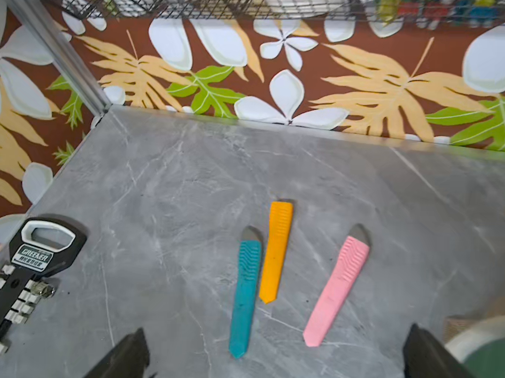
Is the right half of the image free of the pink handle?
no

If this photo were flipped horizontally, which side would the pink handle be on, right or left?
left

